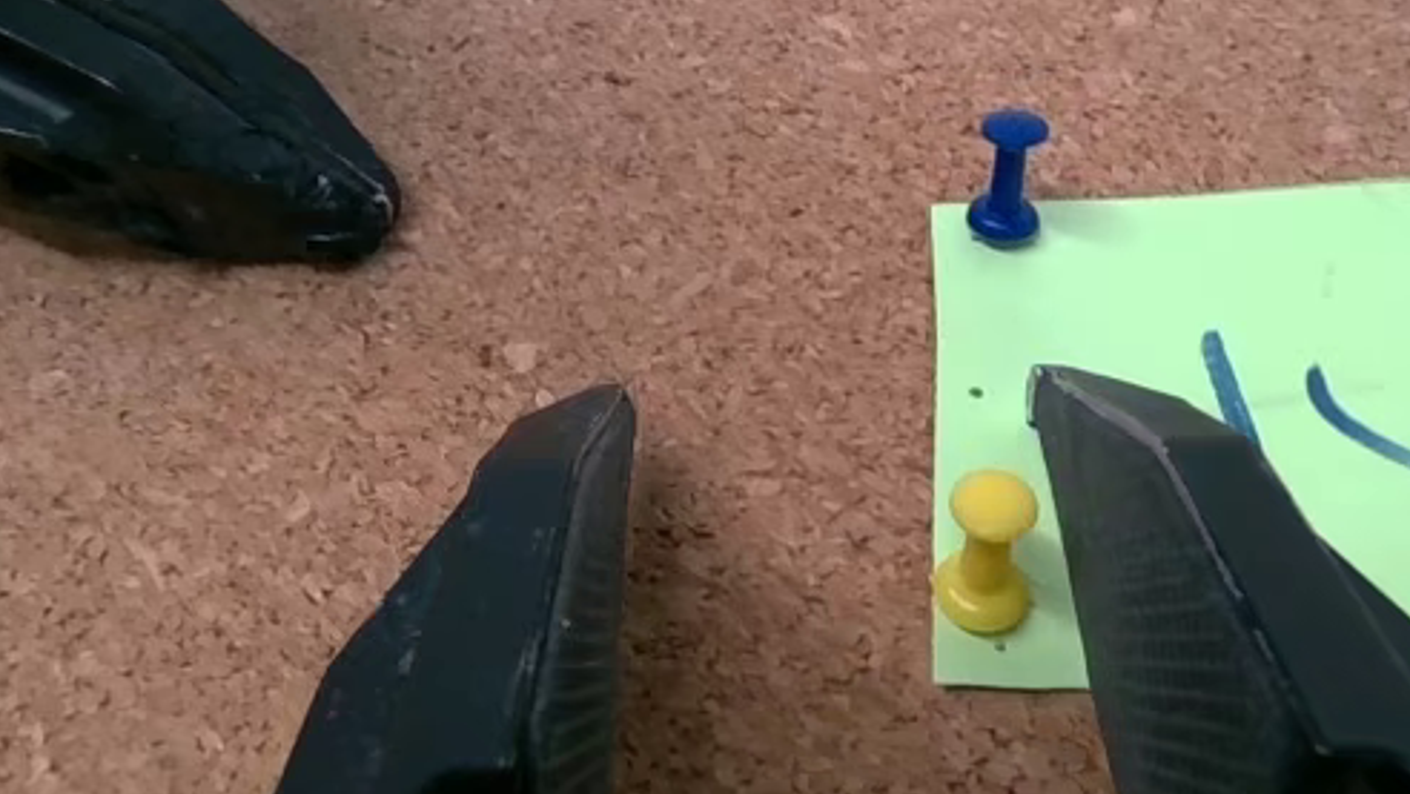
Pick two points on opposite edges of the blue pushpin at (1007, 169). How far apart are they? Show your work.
True span ~ 1.4 cm
Opposite edges: (1000, 248), (1013, 111)
Apparent span = sqrt((1013 - 1000)**2 + (248 - 111)**2) = 138 px
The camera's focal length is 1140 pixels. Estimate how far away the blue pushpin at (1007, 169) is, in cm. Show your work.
Distance = focal length * true span / apparent span = 1140 * 1.4 / 138 = 11.6 cm
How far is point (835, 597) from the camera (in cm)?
10.0
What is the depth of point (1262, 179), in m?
0.123
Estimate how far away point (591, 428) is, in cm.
9.8
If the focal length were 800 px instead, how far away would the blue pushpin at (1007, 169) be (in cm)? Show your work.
Distance = focal length * true span / apparent span = 800 * 1.4 / 138 = 8.1 cm
